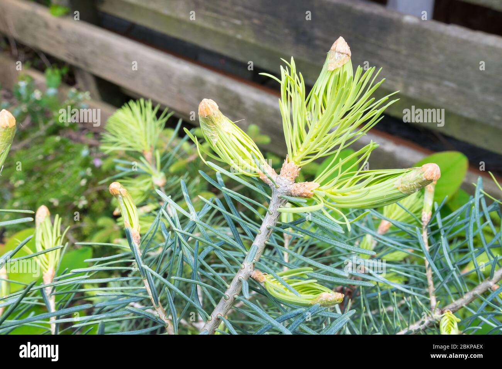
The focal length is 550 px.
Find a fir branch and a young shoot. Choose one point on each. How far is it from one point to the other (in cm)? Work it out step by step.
Fir branch: at (256, 246), depth: about 20.0 cm
Young shoot: at (300, 286), depth: about 20.9 cm
Difference across the image: about 2.3 cm
Depth difference = 20.9 - 20.0 = 0.9 cm
Straight-line distance = sqrt(difference across the image^2 + depth difference^2) = sqrt(2.3^2 + 0.9^2) = 2.5 cm
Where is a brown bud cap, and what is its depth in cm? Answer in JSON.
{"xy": [418, 178], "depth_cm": 17.0}
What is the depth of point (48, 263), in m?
0.254
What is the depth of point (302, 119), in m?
0.195
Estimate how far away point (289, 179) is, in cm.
19.4
